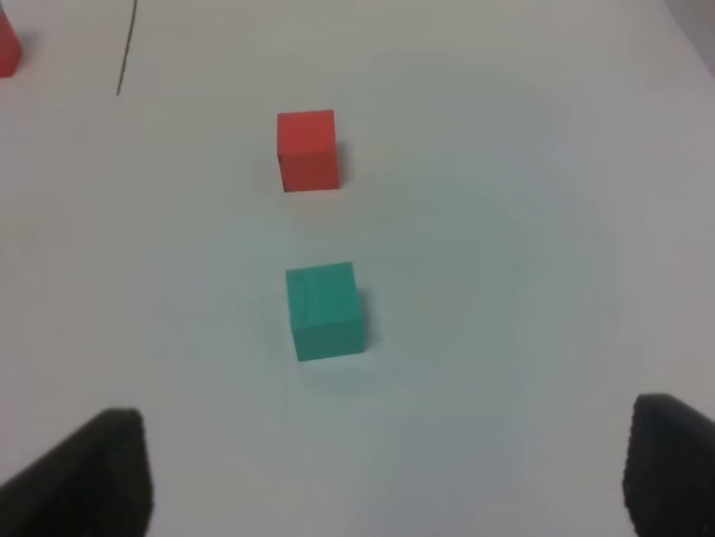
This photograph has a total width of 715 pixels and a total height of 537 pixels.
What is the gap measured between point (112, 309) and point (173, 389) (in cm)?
7.2

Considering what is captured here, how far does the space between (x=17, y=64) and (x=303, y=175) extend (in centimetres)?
28.5

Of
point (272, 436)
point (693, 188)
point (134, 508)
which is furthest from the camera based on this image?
point (693, 188)

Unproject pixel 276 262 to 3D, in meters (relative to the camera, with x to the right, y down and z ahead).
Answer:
(-0.055, -0.005, 0.445)

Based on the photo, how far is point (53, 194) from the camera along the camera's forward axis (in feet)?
1.574

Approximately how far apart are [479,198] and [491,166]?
0.036 meters

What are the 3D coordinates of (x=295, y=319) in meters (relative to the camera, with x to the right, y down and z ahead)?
(-0.035, 0.027, 0.374)

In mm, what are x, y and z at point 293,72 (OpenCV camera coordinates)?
(-56, -164, 570)

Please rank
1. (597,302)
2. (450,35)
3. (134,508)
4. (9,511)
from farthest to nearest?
(450,35)
(597,302)
(134,508)
(9,511)

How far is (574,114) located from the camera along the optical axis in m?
0.539

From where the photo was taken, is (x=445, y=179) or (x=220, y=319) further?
(x=445, y=179)

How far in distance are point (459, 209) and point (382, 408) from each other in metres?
0.163

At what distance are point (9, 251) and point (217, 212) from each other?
135 millimetres

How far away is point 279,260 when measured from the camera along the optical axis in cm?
44.6

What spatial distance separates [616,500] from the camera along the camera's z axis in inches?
13.82

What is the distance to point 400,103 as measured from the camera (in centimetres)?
54.7

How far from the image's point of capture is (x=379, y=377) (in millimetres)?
392

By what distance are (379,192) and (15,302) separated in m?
0.246

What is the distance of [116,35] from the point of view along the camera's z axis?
0.599m

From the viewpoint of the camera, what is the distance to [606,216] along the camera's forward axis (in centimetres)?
47.3

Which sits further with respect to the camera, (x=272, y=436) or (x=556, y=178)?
(x=556, y=178)

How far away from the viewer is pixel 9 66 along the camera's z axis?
0.561 m

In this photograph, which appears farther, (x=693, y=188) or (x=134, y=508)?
(x=693, y=188)
